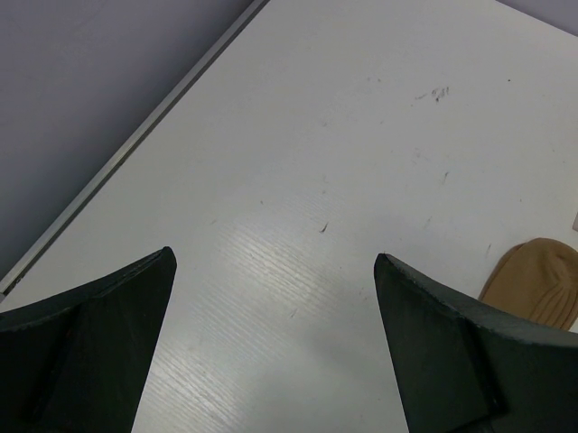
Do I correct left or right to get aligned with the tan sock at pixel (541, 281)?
right
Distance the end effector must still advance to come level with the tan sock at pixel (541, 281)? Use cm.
~8.7 centimeters
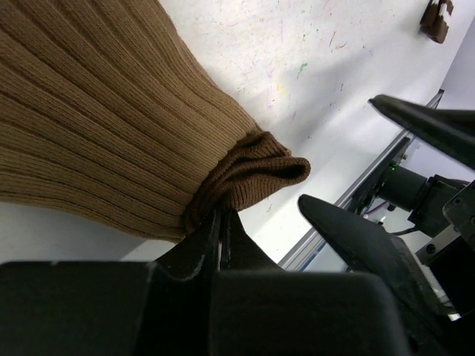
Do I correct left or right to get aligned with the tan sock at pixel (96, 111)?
left
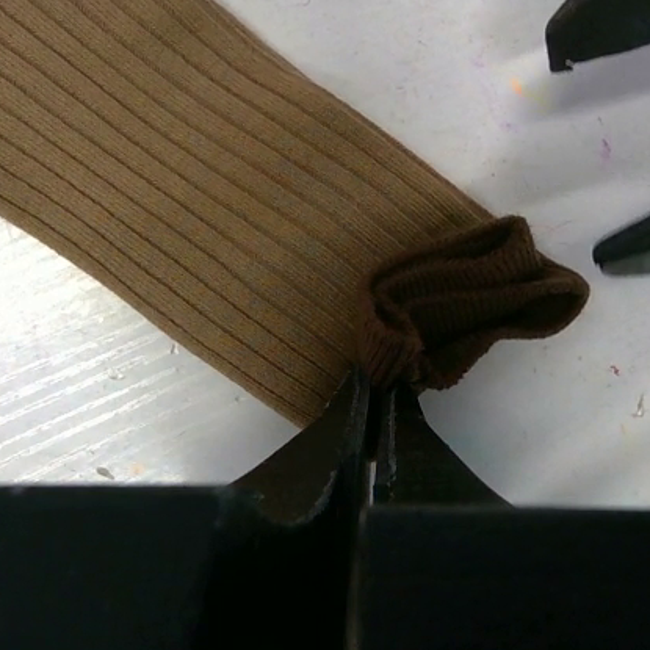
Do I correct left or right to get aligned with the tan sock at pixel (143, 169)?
left
